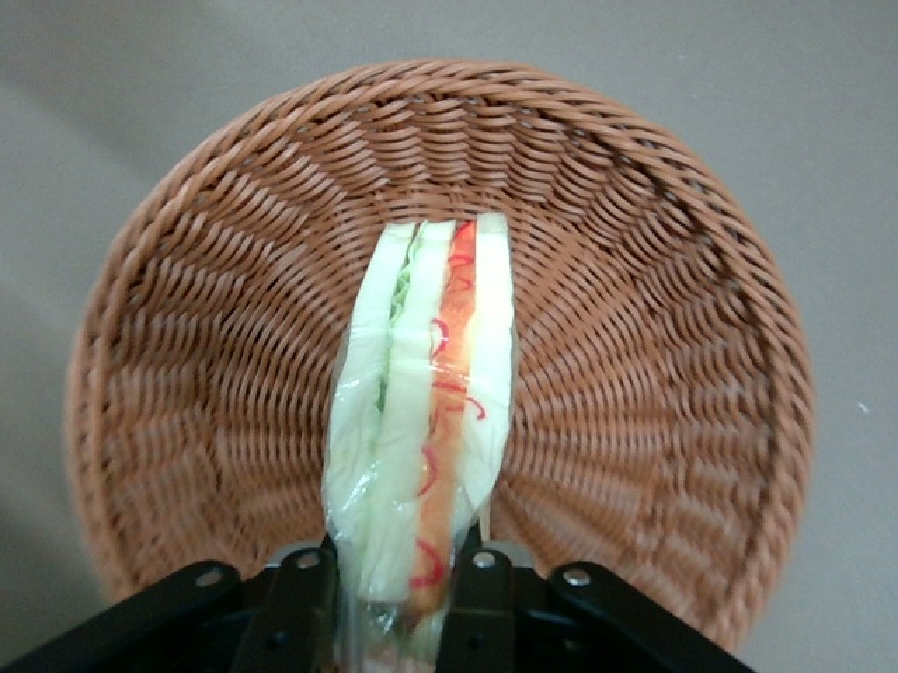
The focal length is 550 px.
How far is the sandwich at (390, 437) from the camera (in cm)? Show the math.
Real size ≈ 4.8 cm
Endpoints: (327, 430), (504, 451)
Apparent size = √((504 - 327)² + (451 - 430)²) = 178 px
Distance = focal length × real size / apparent size = 550 × 4.8 / 178 = 14.8 cm
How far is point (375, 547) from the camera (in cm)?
12.9
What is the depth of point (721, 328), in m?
0.225
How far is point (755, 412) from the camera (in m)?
0.221
